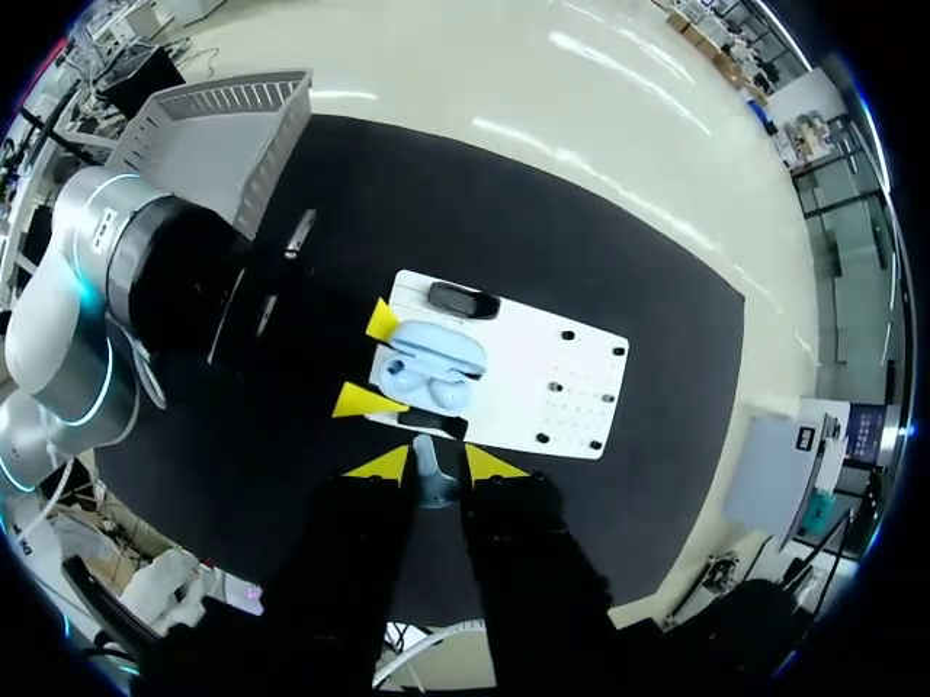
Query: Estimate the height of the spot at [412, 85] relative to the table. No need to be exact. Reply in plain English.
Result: It's 16 millimetres up.
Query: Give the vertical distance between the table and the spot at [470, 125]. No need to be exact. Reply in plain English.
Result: It's 0 millimetres up.
